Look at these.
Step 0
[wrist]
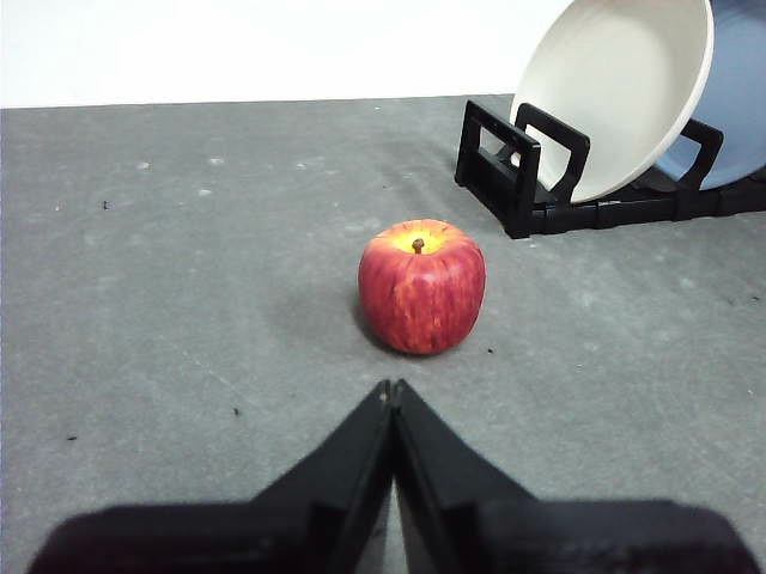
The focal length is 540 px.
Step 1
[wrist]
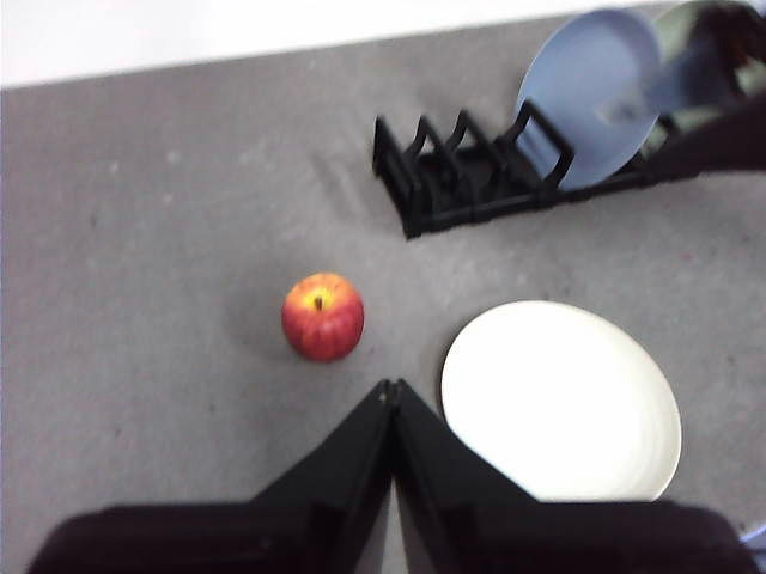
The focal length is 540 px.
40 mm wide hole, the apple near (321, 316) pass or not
no
